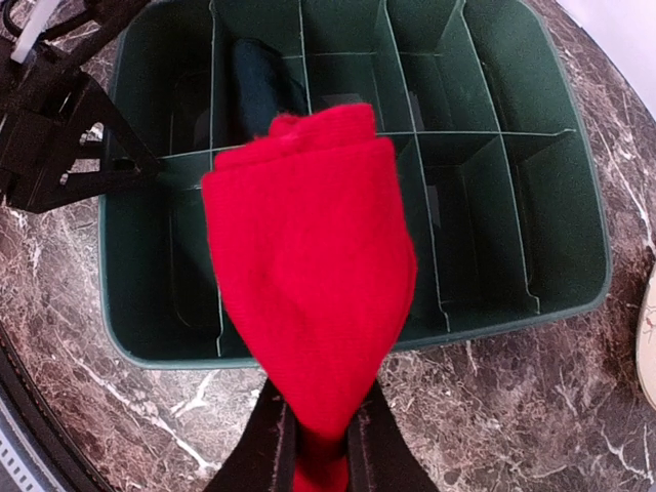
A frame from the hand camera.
farther one between the spot at (x=480, y=109) and the spot at (x=181, y=121) = the spot at (x=181, y=121)
camera-to-spot at (x=33, y=322) distance = 24.0 cm
Euclidean the spot at (x=181, y=121)–the spot at (x=480, y=109) = 22.9 cm
closest to lens, the spot at (x=355, y=382) or the spot at (x=188, y=205) = the spot at (x=355, y=382)
measured depth of the spot at (x=39, y=312) = 24.2 cm
